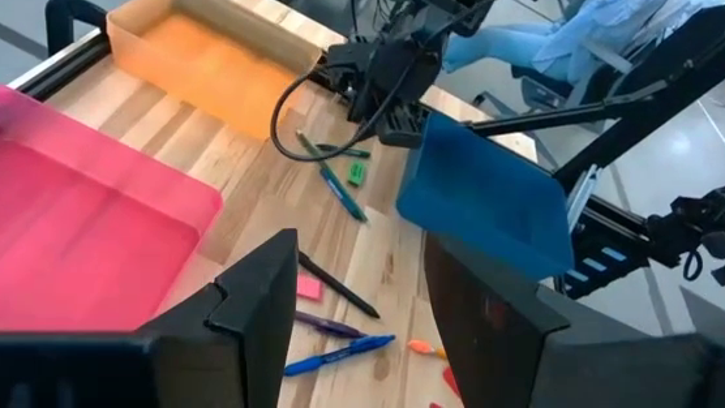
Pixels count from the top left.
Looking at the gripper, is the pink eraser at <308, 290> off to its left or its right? left
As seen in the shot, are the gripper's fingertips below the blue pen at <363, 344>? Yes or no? no
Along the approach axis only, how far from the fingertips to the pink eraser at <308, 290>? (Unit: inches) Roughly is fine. 12 in
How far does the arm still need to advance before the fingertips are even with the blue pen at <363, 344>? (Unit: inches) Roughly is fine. 11 in
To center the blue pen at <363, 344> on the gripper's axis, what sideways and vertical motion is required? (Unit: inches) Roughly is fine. right 1 in, down 11 in
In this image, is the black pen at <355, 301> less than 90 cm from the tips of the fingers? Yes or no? yes
